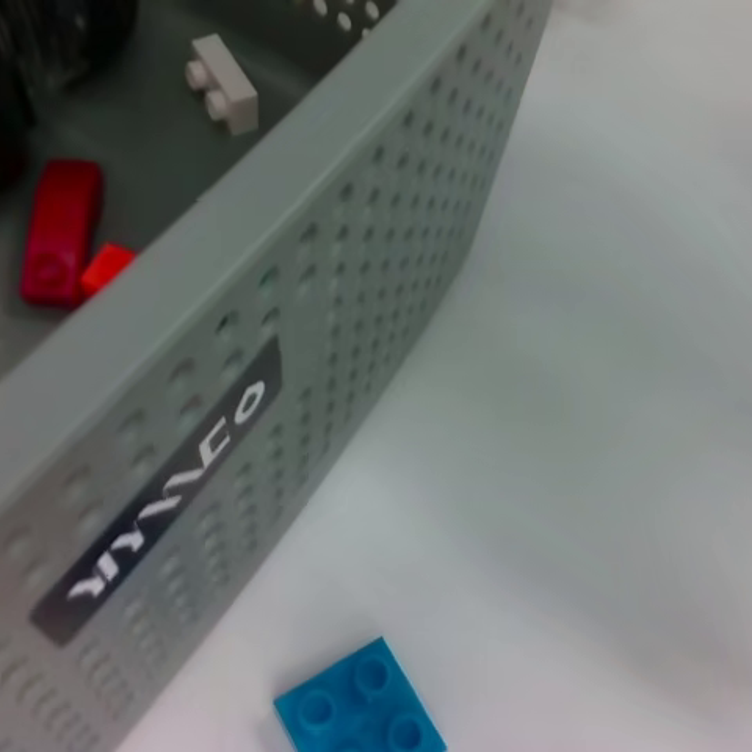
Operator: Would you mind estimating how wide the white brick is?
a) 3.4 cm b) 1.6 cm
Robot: b)
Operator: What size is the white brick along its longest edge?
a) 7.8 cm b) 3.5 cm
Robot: b)
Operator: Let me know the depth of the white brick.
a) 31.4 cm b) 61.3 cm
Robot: a)
